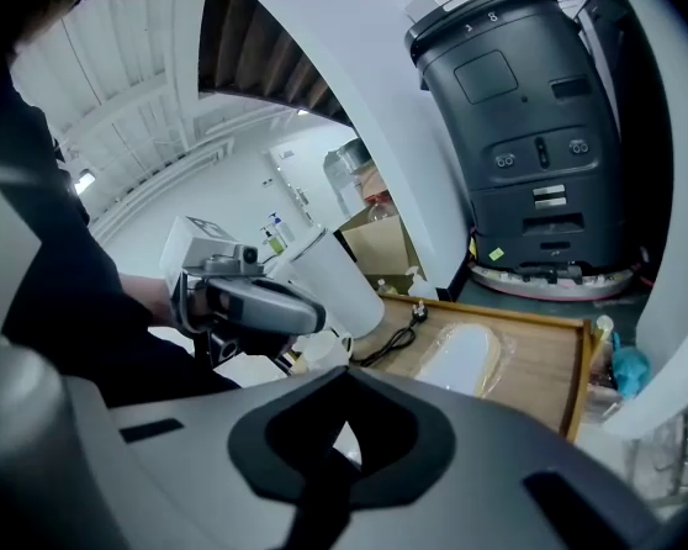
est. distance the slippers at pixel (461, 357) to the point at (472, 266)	688 mm
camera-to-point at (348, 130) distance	3445 mm
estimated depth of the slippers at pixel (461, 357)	236 mm
